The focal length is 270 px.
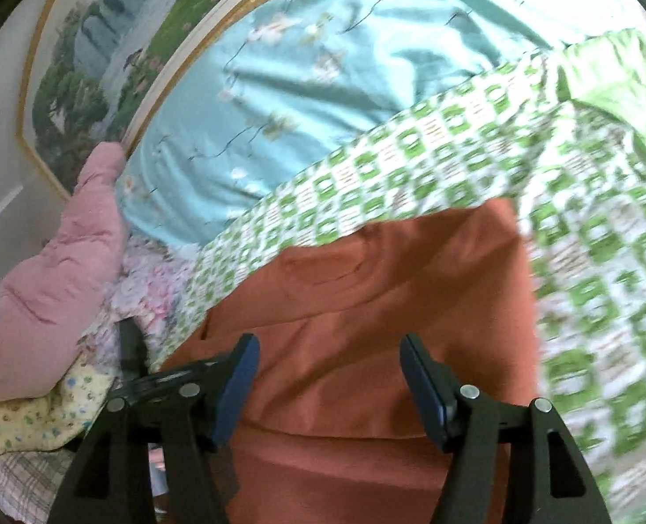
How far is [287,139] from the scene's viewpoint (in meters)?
0.456

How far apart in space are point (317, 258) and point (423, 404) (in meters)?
0.316

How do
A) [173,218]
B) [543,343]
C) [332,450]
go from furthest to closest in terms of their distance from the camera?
[173,218] > [332,450] > [543,343]

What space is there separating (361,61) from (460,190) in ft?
0.802

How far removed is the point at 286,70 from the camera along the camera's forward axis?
14.25 inches

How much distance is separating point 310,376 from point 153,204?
0.630 metres

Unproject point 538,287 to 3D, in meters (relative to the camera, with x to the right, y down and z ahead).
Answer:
(0.173, 0.019, 0.168)

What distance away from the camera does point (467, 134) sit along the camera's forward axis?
0.327 m

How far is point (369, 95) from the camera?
36.6 centimetres

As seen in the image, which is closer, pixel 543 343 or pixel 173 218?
pixel 543 343

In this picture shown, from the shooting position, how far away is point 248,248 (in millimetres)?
528

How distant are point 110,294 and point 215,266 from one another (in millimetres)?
356

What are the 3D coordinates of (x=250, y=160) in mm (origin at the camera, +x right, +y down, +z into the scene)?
(-141, -199, 493)

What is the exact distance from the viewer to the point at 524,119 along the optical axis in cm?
26.0

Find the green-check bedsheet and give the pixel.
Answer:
[596, 263]

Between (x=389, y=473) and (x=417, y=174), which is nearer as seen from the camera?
(x=389, y=473)

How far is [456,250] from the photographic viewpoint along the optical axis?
232mm

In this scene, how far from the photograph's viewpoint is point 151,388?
229mm
